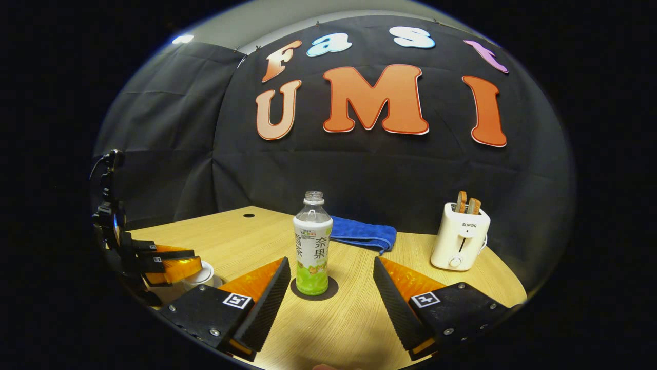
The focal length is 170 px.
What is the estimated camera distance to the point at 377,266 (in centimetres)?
12.7

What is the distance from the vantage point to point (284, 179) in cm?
66.0

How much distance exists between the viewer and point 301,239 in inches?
8.06

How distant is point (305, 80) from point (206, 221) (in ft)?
2.538

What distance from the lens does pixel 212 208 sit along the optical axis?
801mm

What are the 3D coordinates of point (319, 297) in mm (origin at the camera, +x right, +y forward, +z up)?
(-17, 224, -211)

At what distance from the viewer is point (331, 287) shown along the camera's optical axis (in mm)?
257

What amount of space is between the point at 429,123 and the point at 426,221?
0.345 metres

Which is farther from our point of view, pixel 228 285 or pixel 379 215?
pixel 379 215

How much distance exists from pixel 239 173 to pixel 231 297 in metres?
0.814

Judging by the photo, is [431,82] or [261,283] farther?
[431,82]

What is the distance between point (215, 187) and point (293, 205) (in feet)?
1.860

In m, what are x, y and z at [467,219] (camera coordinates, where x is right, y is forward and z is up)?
(0.272, 0.234, -0.068)

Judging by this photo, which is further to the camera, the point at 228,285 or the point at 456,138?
the point at 456,138

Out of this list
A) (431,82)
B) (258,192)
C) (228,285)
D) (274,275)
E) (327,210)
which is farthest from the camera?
(258,192)

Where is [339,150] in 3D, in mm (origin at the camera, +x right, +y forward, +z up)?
(31, 521, 142)

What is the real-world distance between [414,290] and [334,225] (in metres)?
0.444

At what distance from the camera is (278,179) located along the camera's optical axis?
2.198ft

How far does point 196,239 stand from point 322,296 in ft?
1.429

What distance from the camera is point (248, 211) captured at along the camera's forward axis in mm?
699

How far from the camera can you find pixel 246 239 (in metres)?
0.430

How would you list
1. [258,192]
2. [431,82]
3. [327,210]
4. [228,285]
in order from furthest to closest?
[258,192] > [327,210] > [431,82] > [228,285]

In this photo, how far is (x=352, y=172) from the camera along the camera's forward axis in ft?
1.702
